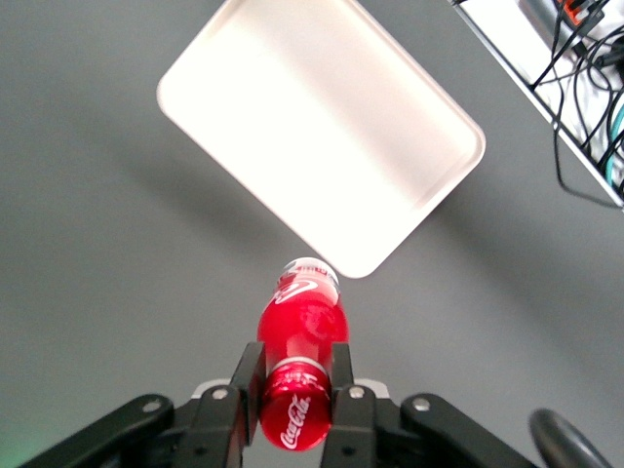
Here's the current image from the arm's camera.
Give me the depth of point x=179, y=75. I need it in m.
0.477
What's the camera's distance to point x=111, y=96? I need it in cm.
48.0
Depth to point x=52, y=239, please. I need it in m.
0.508
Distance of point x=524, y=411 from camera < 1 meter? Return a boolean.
True
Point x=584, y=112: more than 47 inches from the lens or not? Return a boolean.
False
